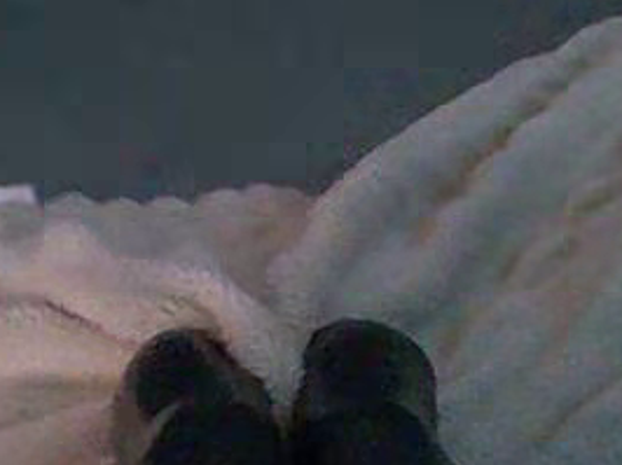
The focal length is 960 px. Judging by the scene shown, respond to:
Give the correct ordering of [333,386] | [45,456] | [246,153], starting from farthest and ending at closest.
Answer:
[246,153] → [45,456] → [333,386]

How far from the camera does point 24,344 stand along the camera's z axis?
0.387ft

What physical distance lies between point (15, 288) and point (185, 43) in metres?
0.361

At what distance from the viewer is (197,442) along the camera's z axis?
74 mm

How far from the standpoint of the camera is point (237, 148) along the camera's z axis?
0.413 m

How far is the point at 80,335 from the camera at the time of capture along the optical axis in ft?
0.390

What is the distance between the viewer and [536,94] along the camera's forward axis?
0.159 meters

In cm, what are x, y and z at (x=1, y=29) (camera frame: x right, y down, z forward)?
(-15.7, -10.3, 48.2)

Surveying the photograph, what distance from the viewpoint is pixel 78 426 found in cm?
10.9

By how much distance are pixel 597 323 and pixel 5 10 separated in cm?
44.9

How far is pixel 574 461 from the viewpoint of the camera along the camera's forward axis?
0.097 m

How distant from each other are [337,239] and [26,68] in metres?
0.369

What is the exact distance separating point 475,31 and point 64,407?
402mm

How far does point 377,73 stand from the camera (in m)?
0.454

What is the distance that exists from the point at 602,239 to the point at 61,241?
7.0 cm

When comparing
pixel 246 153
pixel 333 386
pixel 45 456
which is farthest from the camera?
pixel 246 153

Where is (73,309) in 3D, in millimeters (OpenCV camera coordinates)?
(-31, 10, 122)

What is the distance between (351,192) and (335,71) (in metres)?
0.329

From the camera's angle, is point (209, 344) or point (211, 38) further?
point (211, 38)

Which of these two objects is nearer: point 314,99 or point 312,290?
point 312,290

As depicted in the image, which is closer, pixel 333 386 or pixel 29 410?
pixel 333 386

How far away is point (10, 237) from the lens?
0.448 ft

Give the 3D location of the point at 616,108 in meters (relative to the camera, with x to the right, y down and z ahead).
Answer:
(0.045, -0.018, 0.149)
